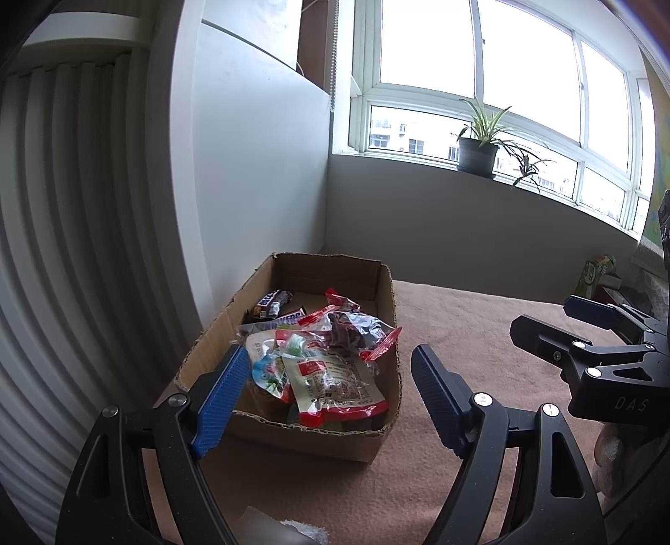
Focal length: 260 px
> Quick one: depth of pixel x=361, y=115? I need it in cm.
127.4 centimeters.
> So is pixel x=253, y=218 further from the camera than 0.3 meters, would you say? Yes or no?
Yes.
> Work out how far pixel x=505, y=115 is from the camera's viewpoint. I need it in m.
1.062 meters.
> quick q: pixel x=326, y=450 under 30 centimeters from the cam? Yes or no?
Yes.
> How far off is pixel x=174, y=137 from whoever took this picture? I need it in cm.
18.3 centimeters.
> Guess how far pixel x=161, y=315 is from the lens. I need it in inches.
11.8 inches.
